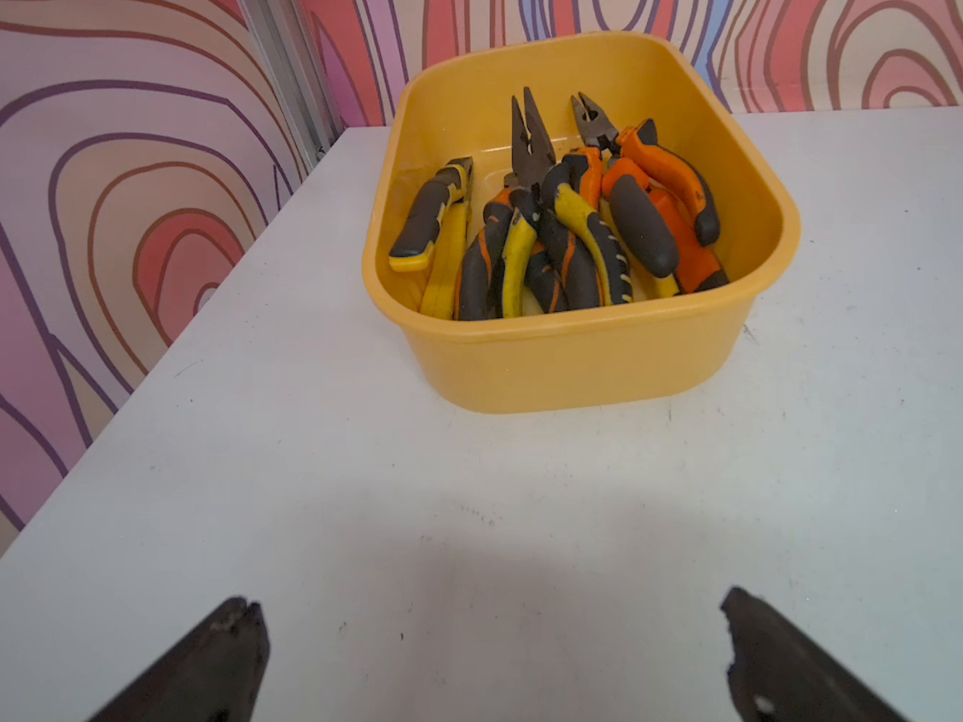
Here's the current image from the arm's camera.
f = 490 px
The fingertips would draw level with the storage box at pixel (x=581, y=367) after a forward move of 100 mm.
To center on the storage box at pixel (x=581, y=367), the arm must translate right.
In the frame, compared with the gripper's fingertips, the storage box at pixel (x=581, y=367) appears higher.
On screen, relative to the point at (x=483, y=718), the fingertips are higher.
